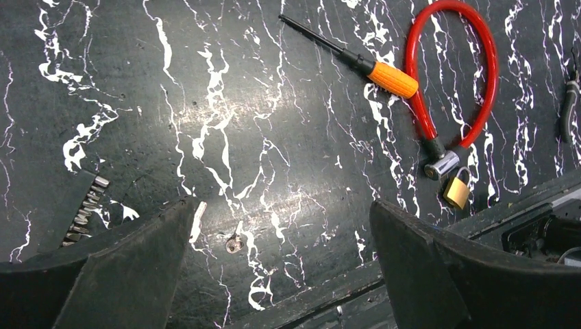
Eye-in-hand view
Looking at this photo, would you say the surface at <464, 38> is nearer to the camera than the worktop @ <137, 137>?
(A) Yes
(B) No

B

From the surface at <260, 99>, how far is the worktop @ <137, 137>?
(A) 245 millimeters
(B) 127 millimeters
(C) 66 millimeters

B

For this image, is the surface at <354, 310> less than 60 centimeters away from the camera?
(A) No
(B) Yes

B

